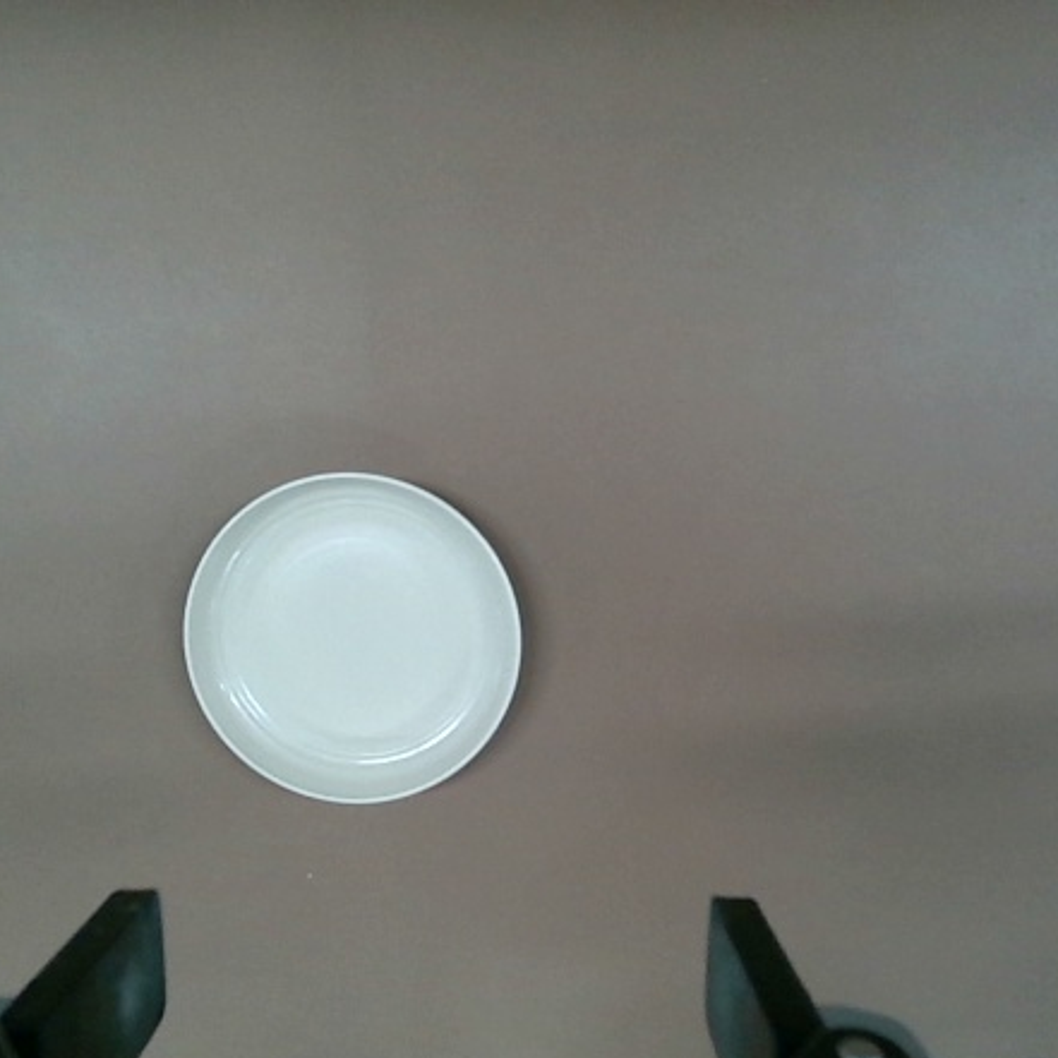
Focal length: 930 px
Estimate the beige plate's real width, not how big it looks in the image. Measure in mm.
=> Approximately 200 mm.
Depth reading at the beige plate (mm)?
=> Approximately 563 mm.
